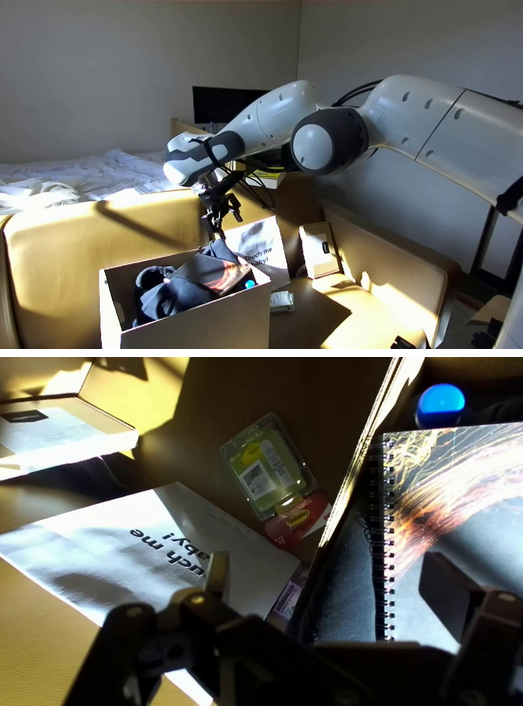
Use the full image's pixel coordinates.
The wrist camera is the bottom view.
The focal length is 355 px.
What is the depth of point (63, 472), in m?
0.561
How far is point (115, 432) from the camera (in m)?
0.573
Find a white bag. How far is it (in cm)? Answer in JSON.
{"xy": [109, 546], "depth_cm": 36.0}
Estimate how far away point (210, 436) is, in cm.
55.5
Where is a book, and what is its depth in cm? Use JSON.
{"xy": [477, 516], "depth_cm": 24.1}
